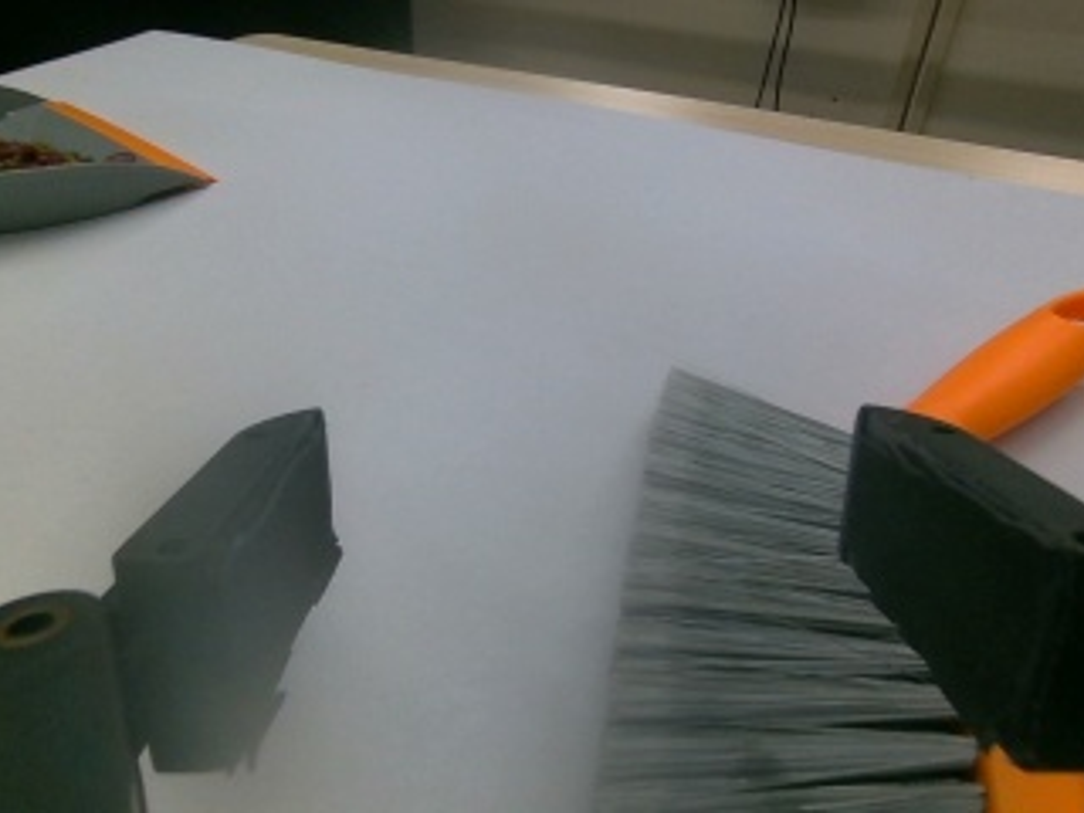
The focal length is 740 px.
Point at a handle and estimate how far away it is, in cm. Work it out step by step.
Pixel: (1041, 353)
Edges: (1006, 328), (1053, 399)
Size in pixels = √((1053 - 1006)² + (399 - 328)²) = 85 px
Actual size ≈ 2.3 cm
Depth = focal length × actual size / size in pixels = 740 × 2.3 / 85 = 20.0 cm
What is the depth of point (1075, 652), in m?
0.07
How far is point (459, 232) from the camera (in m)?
0.30
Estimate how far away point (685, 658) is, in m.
0.15
